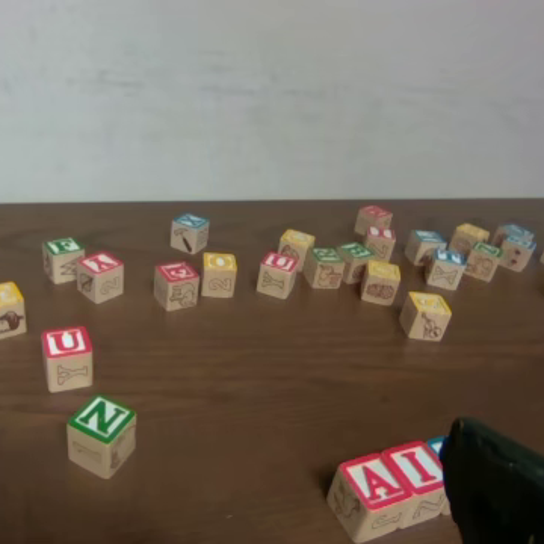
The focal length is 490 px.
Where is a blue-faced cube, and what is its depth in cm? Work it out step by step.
Position in the image: (189, 227)
Opposite edges: (190, 213), (190, 253)
Apparent size = 253 − 213 = 40 px
True size ≈ 4.1 cm
Distance = focal length × true size / apparent size = 490 × 4.1 / 40 = 50.2 cm
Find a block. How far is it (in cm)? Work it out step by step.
Position in the image: (102, 425)
Opposite edges: (85, 469), (117, 404)
Apparent size = √((117 − 85)² + (469 − 404)²) = 72 px
True size ≈ 4.0 cm
Distance = focal length × true size / apparent size = 490 × 4.0 / 72 = 27.2 cm
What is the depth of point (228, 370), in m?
0.368
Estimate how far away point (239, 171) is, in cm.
64.2
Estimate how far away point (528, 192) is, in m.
0.793
